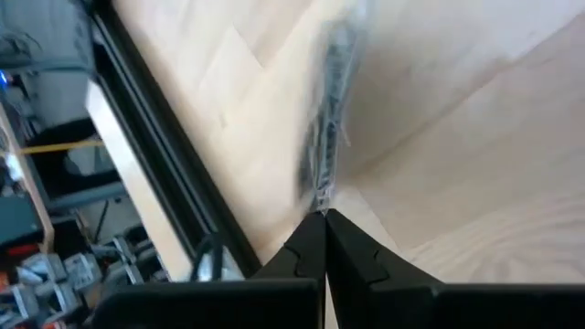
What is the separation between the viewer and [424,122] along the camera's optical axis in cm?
14.0

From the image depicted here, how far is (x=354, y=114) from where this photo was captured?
0.163m

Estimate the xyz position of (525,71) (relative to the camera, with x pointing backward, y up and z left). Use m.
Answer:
(-0.111, 0.036, -0.087)

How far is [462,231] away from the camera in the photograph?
0.461 feet

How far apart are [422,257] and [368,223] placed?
3.3 centimetres

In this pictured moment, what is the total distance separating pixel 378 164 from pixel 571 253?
8.6 centimetres

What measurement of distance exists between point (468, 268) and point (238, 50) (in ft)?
0.633

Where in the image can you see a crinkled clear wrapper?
[326,137]

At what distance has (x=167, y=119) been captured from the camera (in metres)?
0.277

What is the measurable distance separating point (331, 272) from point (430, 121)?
0.293ft

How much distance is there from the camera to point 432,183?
0.472ft

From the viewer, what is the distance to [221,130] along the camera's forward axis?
0.799 ft

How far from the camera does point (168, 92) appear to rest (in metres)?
0.284

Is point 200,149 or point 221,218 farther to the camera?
point 200,149

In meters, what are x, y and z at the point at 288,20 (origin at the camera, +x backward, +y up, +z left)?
(-0.175, 0.087, 0.004)

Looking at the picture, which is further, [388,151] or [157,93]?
[157,93]

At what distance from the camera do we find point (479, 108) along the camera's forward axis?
0.405 ft

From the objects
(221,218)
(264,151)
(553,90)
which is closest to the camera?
(553,90)
